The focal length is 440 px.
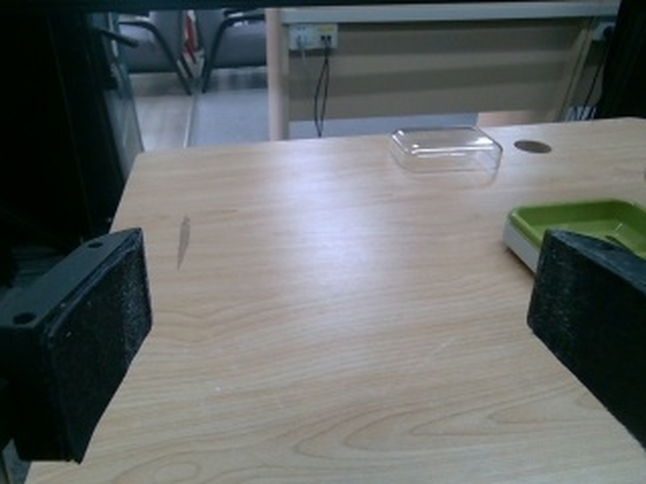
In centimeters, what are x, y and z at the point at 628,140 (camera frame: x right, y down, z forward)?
(43.4, -14.5, 64.9)

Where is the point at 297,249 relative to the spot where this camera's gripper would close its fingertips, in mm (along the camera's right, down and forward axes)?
(-27, 5, 303)

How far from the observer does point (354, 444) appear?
252 mm

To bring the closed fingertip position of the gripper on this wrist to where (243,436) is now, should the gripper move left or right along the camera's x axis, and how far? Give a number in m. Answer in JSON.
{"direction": "left", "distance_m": 0.050}

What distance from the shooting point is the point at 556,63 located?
1750 millimetres

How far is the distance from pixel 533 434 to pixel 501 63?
68.68 inches

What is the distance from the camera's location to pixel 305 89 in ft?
5.382

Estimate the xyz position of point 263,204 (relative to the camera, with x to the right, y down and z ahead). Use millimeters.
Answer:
(-67, -42, 486)

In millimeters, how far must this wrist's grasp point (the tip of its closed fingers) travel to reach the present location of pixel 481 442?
203

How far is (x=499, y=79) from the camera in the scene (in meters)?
1.745

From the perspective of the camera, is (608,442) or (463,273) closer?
(608,442)

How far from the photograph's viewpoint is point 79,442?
0.215ft

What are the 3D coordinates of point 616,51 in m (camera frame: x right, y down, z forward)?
(0.925, -0.603, 1.438)

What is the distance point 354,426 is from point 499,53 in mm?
1767

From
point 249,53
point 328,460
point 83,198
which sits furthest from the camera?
point 249,53

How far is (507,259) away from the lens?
40.6 centimetres

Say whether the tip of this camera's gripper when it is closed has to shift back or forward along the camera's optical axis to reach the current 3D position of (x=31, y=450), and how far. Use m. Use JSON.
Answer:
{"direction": "back", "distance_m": 0.050}

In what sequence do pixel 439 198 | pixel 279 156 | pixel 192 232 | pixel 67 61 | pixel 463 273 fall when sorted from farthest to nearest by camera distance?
pixel 67 61
pixel 279 156
pixel 439 198
pixel 192 232
pixel 463 273

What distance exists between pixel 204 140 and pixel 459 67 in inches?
51.93

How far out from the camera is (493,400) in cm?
28.1

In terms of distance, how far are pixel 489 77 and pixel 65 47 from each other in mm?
1476

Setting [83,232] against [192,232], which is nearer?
[192,232]

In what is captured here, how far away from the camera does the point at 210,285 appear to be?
0.370 m

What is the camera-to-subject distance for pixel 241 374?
0.960 feet

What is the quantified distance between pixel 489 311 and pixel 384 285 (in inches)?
3.28

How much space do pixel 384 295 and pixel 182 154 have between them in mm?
382

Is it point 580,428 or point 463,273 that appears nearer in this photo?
point 580,428
